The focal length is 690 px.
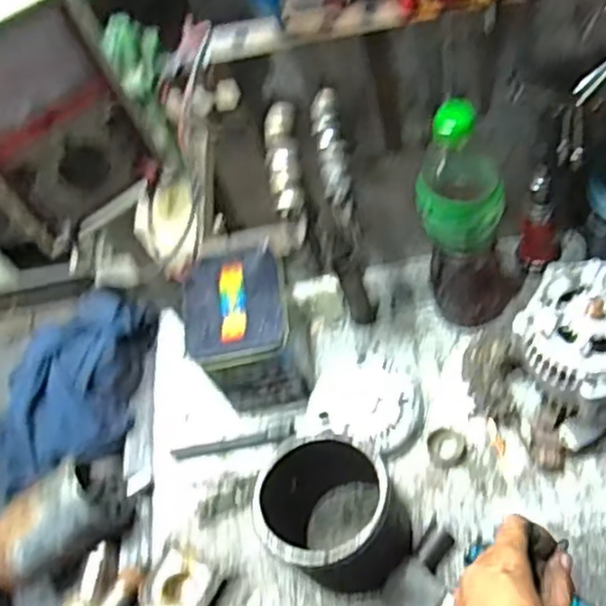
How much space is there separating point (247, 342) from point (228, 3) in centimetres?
28.8

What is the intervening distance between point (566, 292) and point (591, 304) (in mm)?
32

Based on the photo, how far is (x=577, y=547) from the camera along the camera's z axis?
587 millimetres

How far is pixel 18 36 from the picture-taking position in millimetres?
514

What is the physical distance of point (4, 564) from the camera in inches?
27.32

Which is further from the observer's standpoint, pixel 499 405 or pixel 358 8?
pixel 499 405

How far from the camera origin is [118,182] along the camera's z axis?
2.030 feet

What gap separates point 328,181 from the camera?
565 millimetres

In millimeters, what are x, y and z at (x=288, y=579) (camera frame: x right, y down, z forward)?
(-9, 258, 650)

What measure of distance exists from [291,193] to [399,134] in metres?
0.148

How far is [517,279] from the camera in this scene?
75.6 centimetres

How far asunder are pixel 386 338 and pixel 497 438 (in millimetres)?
174

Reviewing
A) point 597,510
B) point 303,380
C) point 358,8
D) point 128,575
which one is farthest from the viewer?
point 303,380

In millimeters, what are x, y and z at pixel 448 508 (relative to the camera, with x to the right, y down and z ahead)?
(142, 199, 644)

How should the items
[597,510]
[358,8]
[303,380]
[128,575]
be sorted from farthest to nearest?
[303,380]
[128,575]
[597,510]
[358,8]

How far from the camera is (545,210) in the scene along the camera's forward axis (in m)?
0.696

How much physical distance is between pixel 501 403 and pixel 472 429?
4.7 centimetres

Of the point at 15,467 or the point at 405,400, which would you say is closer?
the point at 405,400

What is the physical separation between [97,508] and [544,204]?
0.531m

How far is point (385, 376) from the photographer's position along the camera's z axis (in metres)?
0.709

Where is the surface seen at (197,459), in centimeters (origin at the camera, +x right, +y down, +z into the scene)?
(-10.1, 16.3, 74.7)

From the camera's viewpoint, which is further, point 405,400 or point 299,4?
point 405,400

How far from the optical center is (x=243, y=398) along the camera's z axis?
2.447 ft
